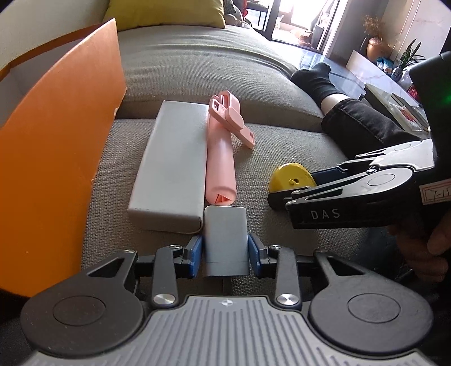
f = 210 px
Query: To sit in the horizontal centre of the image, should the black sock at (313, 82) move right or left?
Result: left
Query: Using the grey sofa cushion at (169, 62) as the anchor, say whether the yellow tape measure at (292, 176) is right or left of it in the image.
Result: right
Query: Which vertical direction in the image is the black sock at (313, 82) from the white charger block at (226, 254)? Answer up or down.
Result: up
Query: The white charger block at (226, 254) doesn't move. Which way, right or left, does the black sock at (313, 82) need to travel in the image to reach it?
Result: left
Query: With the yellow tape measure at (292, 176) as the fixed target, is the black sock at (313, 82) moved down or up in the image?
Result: down
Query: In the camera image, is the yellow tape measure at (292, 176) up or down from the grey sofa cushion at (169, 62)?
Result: down
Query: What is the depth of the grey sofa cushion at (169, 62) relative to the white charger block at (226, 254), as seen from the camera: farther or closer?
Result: farther
